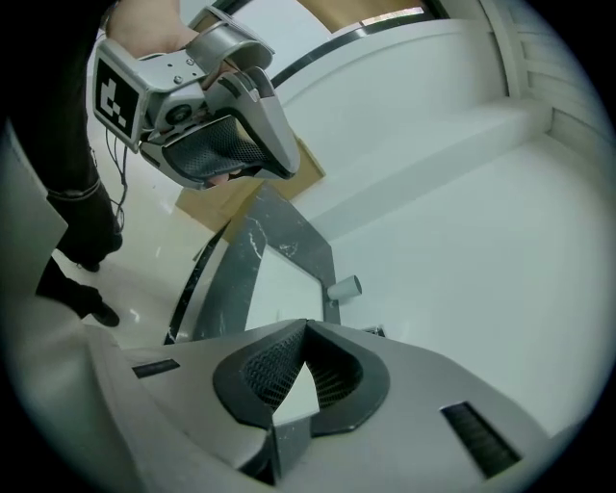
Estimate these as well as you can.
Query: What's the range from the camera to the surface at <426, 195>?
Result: The depth is 66.7 cm.
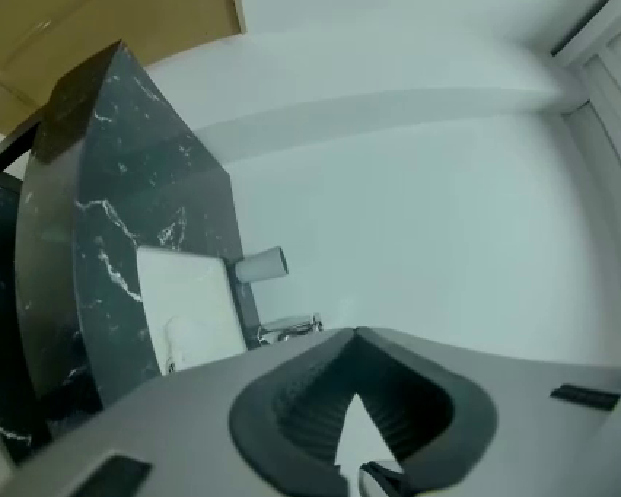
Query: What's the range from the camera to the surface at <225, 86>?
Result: The depth is 58.0 cm.
